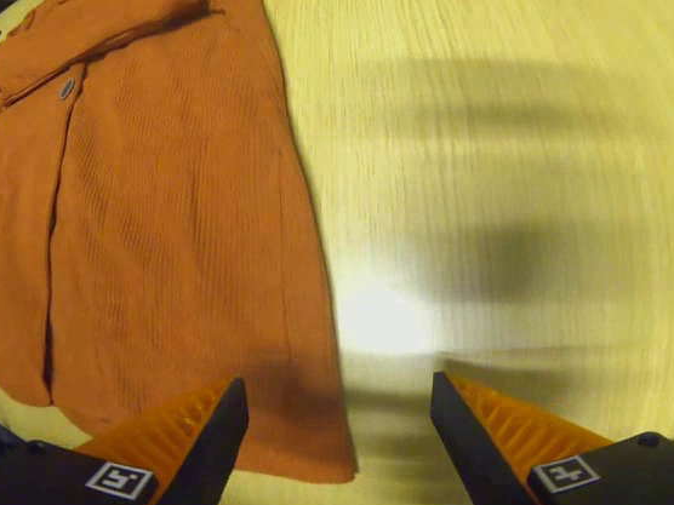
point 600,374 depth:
14.4 cm
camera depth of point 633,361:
14.0 cm
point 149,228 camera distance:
20.1 cm
